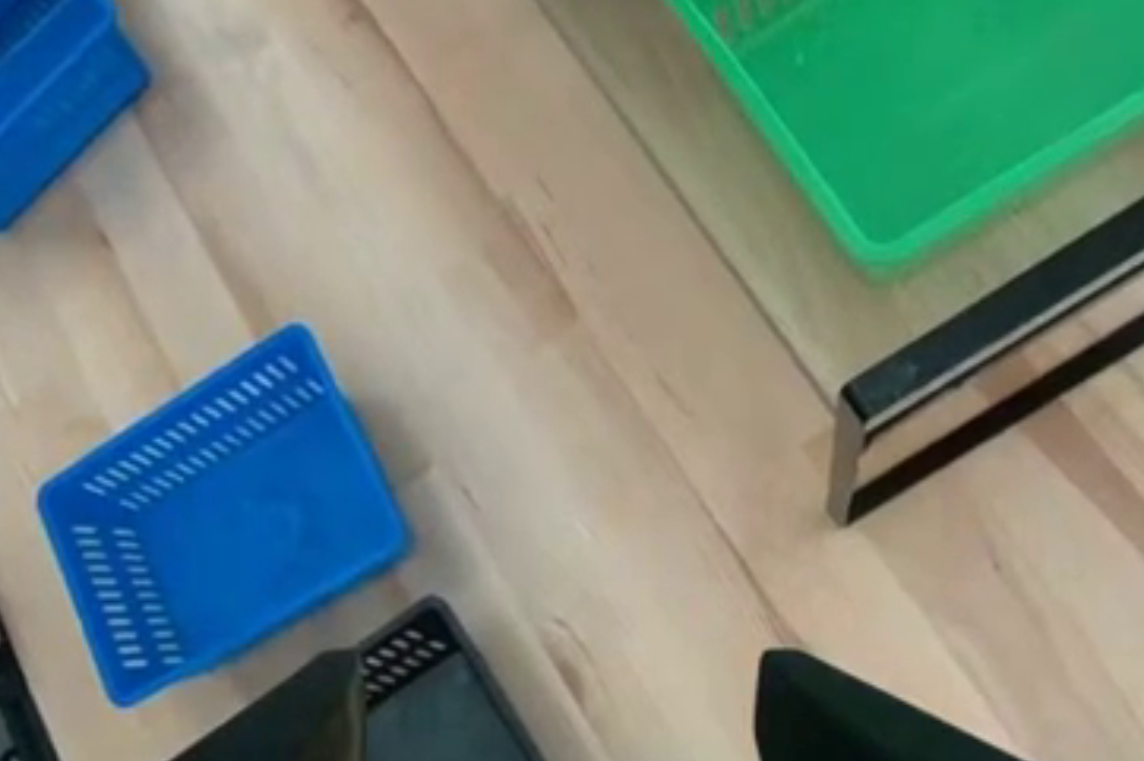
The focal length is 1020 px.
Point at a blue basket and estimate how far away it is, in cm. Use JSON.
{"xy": [222, 519], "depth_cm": 51.2}
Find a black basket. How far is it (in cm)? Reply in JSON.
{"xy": [406, 658], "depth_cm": 44.6}
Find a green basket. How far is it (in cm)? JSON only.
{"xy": [940, 61], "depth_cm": 43.4}
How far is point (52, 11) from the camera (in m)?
0.595
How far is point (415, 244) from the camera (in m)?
0.506
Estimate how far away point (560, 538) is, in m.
0.461
